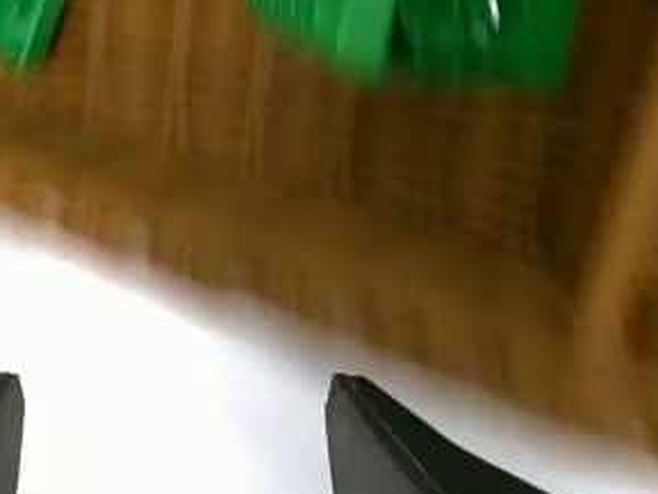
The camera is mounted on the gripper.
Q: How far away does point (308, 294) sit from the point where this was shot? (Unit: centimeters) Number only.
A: 19.1
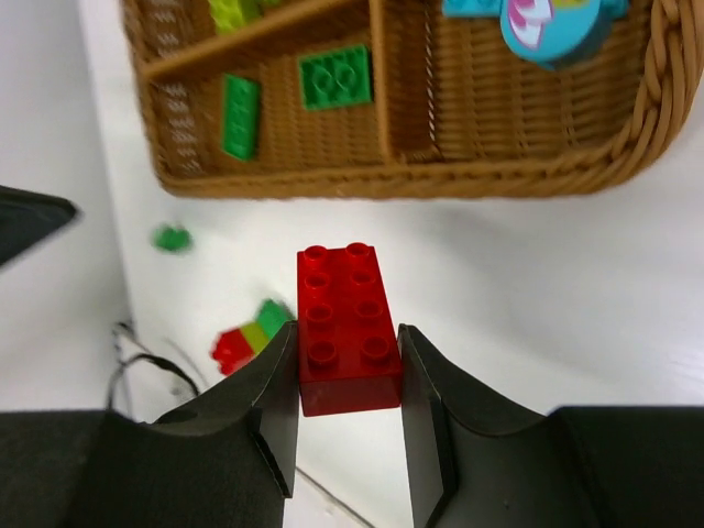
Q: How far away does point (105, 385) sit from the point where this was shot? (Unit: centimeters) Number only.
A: 81.2
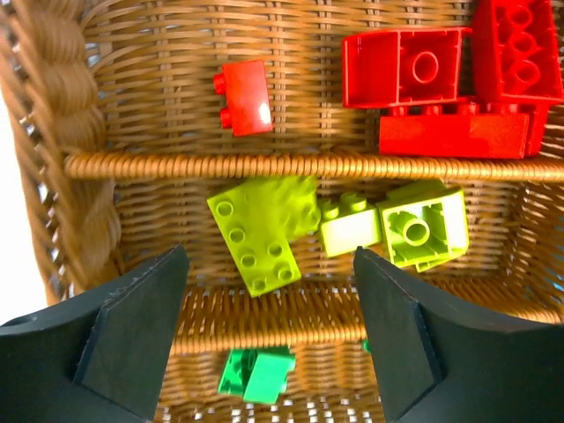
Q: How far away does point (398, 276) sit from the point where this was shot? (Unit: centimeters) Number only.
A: 10.8
